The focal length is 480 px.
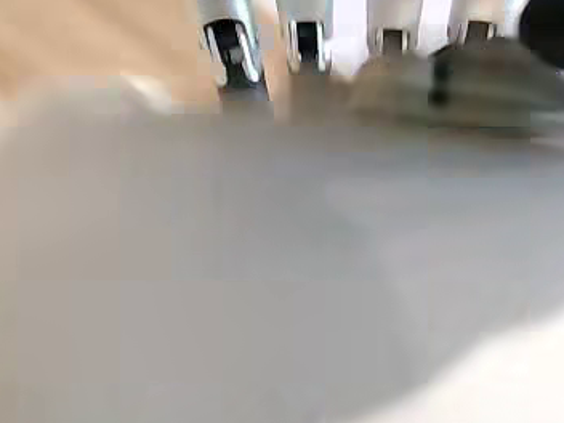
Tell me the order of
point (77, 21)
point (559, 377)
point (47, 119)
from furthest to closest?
point (77, 21), point (47, 119), point (559, 377)

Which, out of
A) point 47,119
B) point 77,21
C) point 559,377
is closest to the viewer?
point 559,377

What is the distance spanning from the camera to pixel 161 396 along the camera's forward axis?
0.241 feet

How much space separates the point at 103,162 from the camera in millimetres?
95

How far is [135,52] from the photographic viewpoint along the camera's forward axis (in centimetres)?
13.4

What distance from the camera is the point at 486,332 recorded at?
0.070 meters

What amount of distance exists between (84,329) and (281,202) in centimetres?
3.5

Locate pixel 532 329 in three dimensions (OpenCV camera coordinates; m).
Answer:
(0.037, 0.017, 0.069)

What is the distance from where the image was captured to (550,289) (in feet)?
0.224

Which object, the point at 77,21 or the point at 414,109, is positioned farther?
the point at 77,21

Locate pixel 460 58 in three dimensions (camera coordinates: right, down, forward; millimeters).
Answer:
(29, -24, 73)

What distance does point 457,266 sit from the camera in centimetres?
7.2

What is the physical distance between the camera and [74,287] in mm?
83

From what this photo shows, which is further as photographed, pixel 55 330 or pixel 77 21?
pixel 77 21

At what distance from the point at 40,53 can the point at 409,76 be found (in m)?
0.096

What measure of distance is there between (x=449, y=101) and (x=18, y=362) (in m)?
0.077

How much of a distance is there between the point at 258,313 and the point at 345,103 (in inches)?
1.57

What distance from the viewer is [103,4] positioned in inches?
5.26

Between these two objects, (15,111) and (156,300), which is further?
(15,111)

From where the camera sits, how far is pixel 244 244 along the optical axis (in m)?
0.081

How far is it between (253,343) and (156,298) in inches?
0.67

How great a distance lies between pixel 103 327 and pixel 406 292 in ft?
0.151

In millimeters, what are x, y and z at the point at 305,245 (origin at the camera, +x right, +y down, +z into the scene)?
(4, 5, 79)
